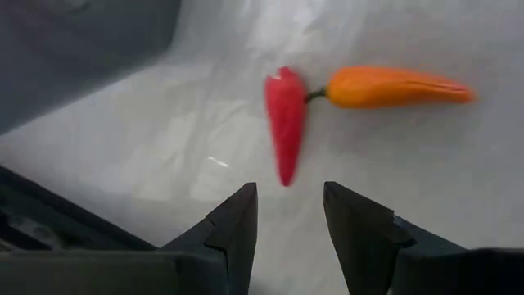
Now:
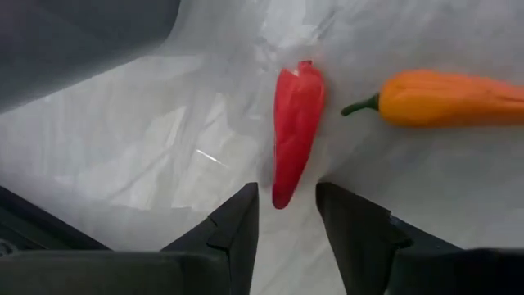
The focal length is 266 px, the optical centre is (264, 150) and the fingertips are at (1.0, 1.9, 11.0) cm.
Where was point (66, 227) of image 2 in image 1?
[92, 216]
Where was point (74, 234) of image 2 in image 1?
[98, 223]
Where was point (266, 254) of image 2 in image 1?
[270, 236]
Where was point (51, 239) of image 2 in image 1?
[83, 226]
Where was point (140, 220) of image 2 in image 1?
[159, 210]
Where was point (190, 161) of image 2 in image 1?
[202, 157]
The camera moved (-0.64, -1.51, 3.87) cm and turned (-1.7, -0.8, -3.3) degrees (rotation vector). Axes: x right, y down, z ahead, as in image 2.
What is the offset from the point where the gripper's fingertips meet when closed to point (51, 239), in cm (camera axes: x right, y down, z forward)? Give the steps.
In image 1: (83, 226)
Lens distortion: small
Corrected for the turn = (83, 226) rotated by (1.7, 0.8, 3.3) degrees = (86, 207)
Parallax in x = 86 - 51 = 35 px
Pixels from centre = 86 - 264 = -178 px
Depth = (focal length × move right - pixels from centre × move ahead) / parallax = (266 × (-0.64) - (-178) × 3.87) / 35 = (-170.24 - (-688.86)) / 35 = 518.62 / 35 = 14.8 cm
Right of the camera ≈ -12.0 cm
Down from the camera ≈ 5.0 cm
Offset = (right, down, depth) - fingertips = (-12.0, 5.0, 14.8) - (1.0, 1.9, 11.0) = (-13.0, 3.1, 3.8) cm
Between the fingers? no
